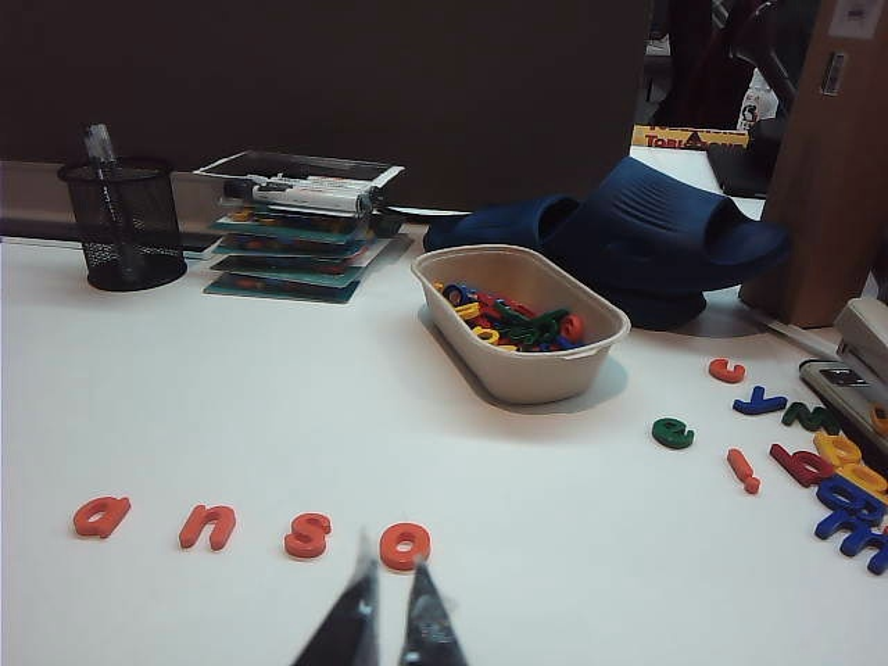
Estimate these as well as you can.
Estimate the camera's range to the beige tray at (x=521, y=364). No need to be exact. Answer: approximately 38 centimetres
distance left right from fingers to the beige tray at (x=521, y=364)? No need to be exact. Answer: right: 5 centimetres
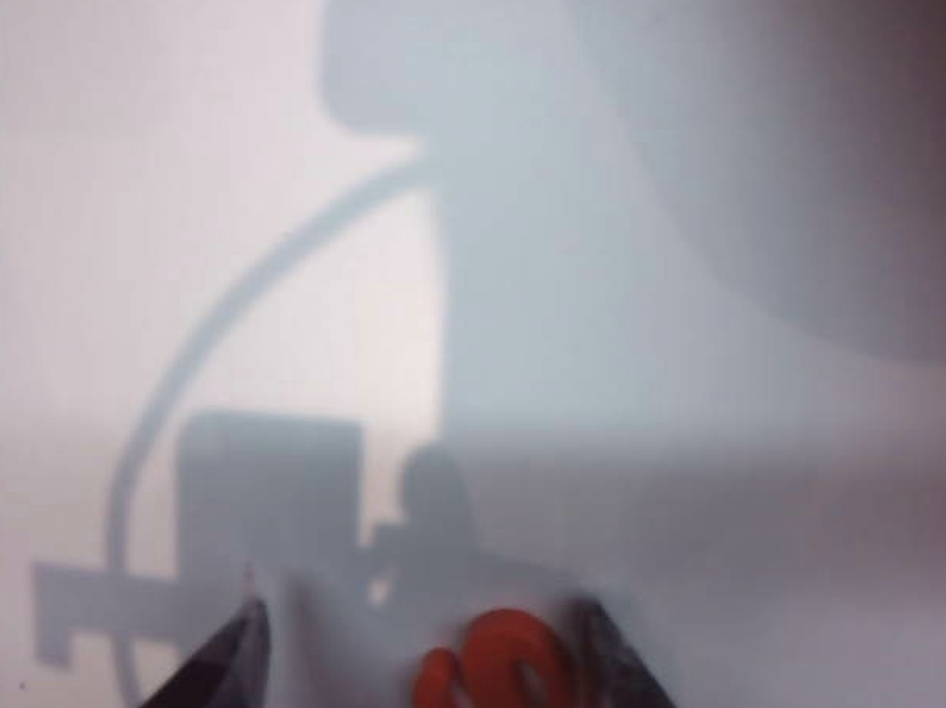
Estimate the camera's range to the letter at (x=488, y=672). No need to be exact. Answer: approximately 10 centimetres
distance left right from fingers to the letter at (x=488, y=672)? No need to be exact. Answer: right: 1 centimetre
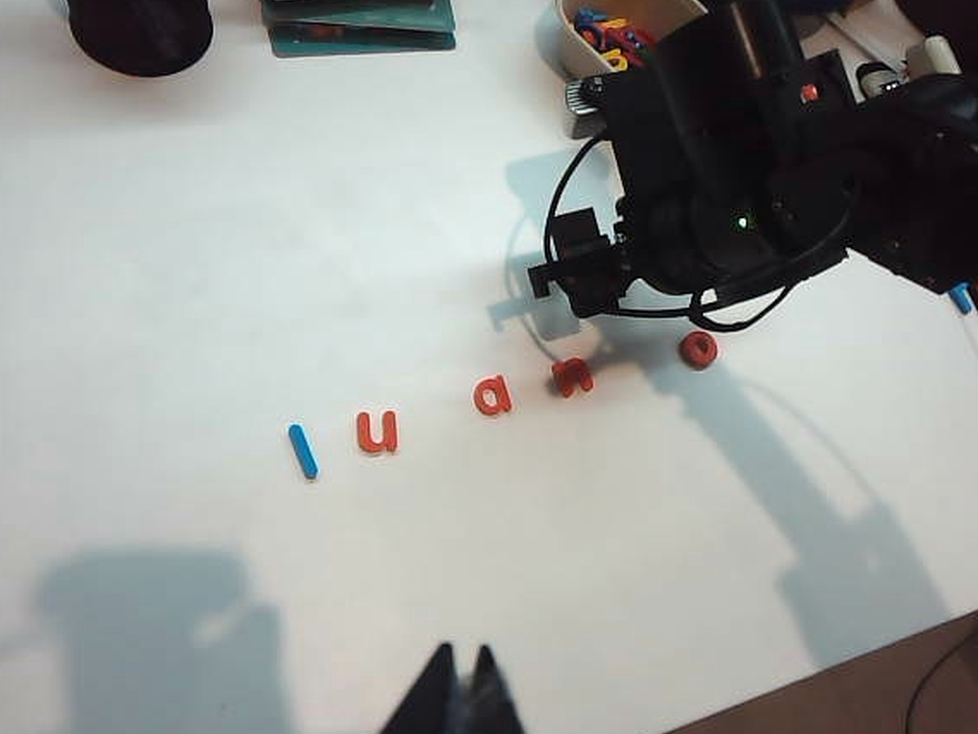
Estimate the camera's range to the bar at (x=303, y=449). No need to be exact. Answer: approximately 43 centimetres
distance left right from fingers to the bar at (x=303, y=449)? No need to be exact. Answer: left: 12 centimetres
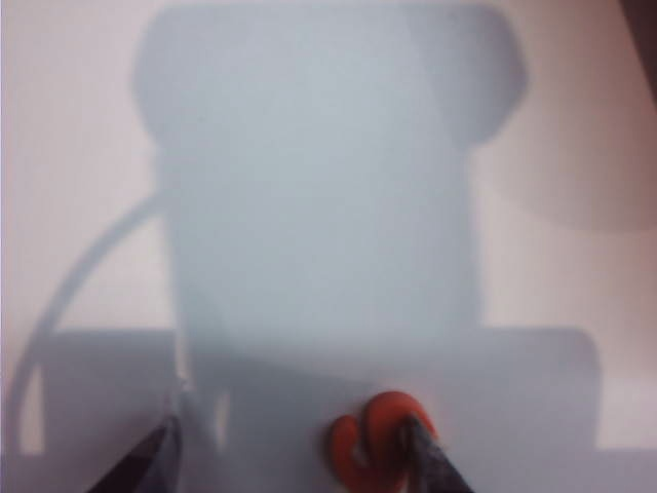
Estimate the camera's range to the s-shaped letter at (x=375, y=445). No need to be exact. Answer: approximately 10 centimetres
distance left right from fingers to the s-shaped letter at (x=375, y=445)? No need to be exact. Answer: right: 2 centimetres
